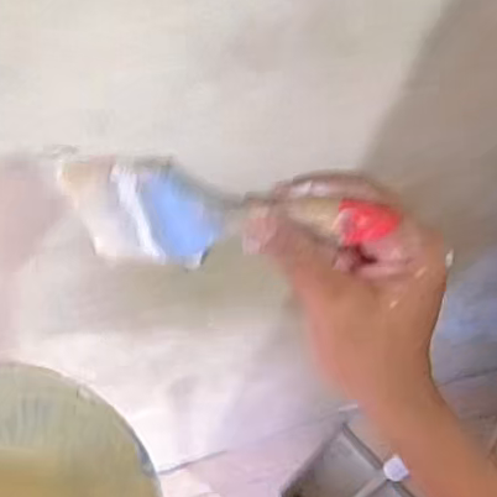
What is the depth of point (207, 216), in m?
0.362
